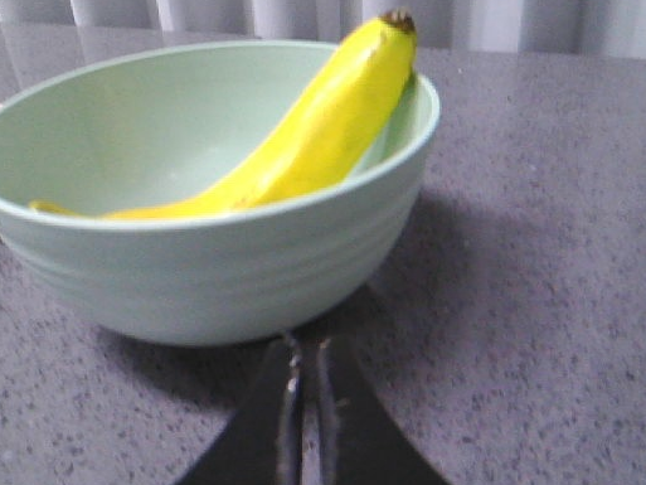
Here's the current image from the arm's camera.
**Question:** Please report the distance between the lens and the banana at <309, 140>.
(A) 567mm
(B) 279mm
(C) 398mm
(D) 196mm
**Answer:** B

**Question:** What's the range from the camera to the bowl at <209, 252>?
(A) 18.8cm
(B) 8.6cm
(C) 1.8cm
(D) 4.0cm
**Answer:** A

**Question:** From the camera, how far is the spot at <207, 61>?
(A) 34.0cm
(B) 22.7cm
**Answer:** A

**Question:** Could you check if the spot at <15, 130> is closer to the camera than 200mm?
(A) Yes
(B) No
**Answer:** B

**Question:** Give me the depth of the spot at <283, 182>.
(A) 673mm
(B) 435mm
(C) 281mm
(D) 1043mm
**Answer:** C

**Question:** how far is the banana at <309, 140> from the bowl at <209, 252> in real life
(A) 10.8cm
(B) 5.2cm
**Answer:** A

